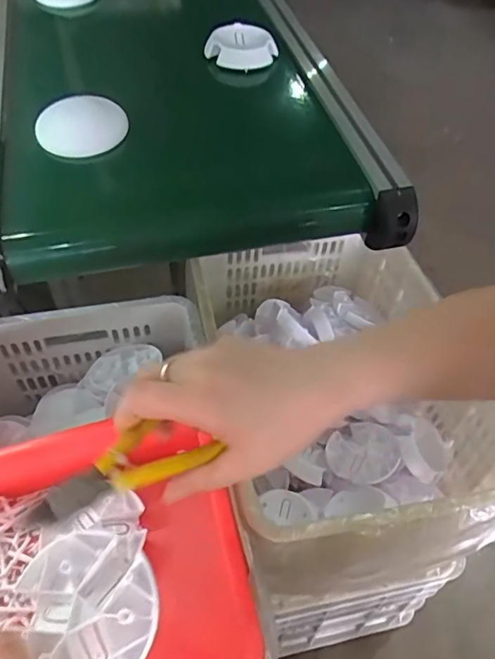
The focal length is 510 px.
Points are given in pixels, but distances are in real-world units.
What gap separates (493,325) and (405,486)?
17.56 inches

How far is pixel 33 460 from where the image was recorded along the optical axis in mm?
557

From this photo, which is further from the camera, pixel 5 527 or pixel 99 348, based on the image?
pixel 99 348

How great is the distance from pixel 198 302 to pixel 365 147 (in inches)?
12.05

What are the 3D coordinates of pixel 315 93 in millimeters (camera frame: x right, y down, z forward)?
(92, -319, 685)

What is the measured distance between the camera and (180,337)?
781 mm

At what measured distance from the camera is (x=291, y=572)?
579mm

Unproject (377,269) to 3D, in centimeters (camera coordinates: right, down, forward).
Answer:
(24.4, -11.2, 94.6)

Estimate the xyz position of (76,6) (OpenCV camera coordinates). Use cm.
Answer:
(-27.5, -52.2, 81.8)

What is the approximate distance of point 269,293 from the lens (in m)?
0.974

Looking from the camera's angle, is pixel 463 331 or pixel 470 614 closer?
pixel 463 331

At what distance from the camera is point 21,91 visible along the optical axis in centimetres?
126.2

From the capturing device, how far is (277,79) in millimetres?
714

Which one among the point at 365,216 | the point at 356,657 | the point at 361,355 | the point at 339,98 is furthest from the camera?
the point at 356,657

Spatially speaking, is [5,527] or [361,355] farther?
[5,527]

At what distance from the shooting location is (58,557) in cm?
36.8

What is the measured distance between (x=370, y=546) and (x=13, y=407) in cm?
58.8

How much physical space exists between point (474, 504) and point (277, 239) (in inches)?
14.43

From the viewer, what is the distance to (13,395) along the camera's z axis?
80.7 cm

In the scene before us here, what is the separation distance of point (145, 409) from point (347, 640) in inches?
34.64

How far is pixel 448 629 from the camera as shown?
1018mm

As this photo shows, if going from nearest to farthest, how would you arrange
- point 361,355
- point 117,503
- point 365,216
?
point 361,355 < point 117,503 < point 365,216

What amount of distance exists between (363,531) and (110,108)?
0.569m
